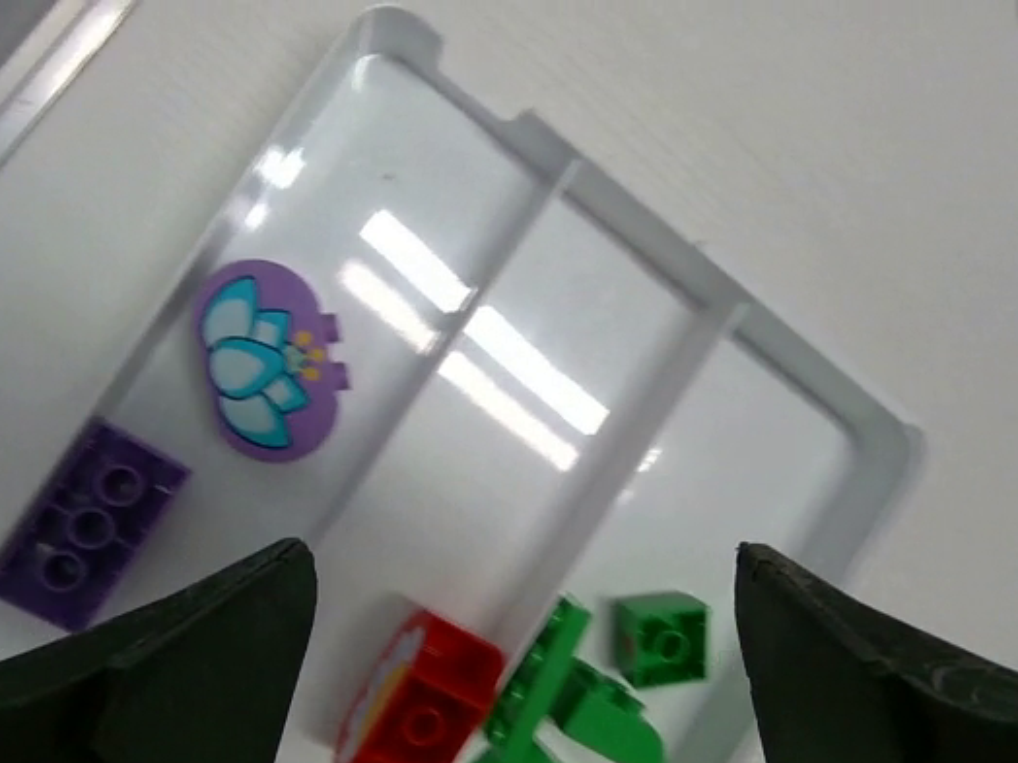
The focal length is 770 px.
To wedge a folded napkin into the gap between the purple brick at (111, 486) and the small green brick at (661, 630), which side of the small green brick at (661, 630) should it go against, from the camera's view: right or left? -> left
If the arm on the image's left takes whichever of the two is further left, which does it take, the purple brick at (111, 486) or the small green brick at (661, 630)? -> the purple brick
